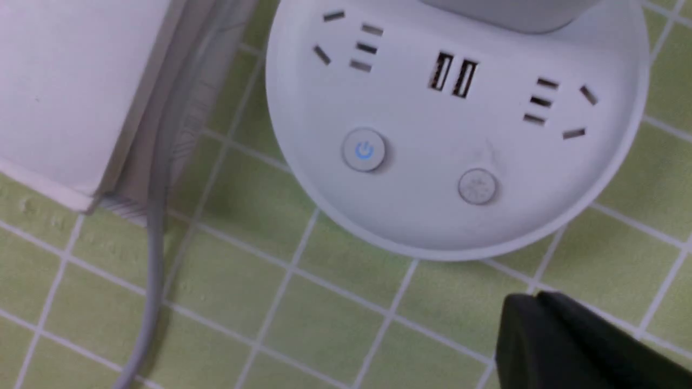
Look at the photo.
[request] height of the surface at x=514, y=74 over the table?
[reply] ~1.2 inches
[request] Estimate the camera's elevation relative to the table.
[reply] ~8.2 inches
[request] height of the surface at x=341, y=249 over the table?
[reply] ~0.0 inches
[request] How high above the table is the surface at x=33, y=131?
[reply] ~1.5 inches
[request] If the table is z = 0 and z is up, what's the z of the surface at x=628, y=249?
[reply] ~0.0 inches
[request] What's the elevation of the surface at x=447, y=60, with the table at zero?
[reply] ~1.2 inches
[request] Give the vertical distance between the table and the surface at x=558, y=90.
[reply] ~1.2 inches
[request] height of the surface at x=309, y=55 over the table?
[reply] ~1.2 inches
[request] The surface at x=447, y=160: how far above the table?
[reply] ~1.2 inches
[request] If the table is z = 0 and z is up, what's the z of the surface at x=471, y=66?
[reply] ~1.2 inches
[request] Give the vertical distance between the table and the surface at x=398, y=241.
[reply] ~1.1 inches
